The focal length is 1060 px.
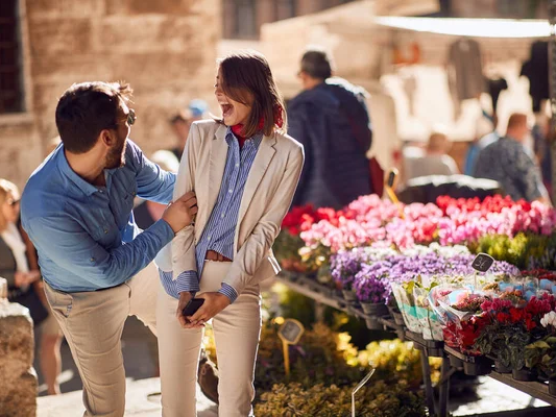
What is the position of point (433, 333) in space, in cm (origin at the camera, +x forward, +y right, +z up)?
(435, 64, -51)

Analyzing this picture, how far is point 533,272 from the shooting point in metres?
4.73

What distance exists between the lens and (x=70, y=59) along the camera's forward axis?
415 inches

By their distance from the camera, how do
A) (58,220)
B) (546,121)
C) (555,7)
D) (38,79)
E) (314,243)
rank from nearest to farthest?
(58,220) < (314,243) < (555,7) < (38,79) < (546,121)

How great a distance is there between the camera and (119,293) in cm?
409

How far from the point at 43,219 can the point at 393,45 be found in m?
10.1

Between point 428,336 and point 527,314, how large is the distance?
563mm

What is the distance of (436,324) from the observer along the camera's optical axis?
4.32 metres

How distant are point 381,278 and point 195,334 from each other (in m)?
1.41

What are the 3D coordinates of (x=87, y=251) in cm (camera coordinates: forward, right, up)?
(373, -67, -15)

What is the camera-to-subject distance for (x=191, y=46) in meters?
10.9

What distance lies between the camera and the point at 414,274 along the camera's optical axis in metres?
4.93

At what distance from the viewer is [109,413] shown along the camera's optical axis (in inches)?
159

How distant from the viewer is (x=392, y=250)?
18.1 feet

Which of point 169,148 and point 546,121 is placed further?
point 546,121

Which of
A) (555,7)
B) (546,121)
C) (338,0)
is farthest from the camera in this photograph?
(338,0)

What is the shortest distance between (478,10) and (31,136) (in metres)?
37.3

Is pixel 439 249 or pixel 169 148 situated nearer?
pixel 439 249

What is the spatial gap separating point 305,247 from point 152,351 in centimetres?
155

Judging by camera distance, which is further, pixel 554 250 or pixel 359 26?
pixel 359 26

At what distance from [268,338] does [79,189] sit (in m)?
2.46

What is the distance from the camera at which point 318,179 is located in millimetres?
7002

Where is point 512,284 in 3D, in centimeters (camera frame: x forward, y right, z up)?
(442, 98, -32)
